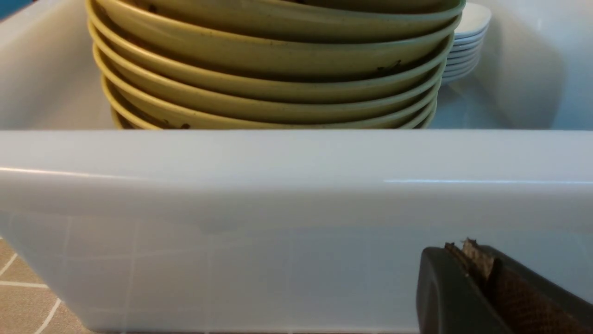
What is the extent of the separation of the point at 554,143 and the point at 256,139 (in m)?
0.090

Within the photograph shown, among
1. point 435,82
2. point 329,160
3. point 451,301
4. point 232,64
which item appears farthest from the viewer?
point 435,82

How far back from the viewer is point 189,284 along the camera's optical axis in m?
0.174

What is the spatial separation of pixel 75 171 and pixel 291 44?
0.298 feet

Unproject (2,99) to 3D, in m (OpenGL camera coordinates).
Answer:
(-0.137, 0.034, -0.193)

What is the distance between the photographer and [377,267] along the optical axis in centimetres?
15.4

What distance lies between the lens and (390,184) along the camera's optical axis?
11.6cm

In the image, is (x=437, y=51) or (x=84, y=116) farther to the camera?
(x=84, y=116)

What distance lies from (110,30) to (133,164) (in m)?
0.100

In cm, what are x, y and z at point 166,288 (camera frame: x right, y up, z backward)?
(-5.6, -5.0, -17.9)

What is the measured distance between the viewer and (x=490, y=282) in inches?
3.81

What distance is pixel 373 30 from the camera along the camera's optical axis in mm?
170

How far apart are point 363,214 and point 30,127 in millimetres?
187

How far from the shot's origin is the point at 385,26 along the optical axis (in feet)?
0.562

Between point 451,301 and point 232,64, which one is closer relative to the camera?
point 451,301

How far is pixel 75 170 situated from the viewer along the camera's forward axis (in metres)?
0.117

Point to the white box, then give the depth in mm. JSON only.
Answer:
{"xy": [278, 209], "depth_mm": 118}

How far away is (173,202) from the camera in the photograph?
11.6 cm
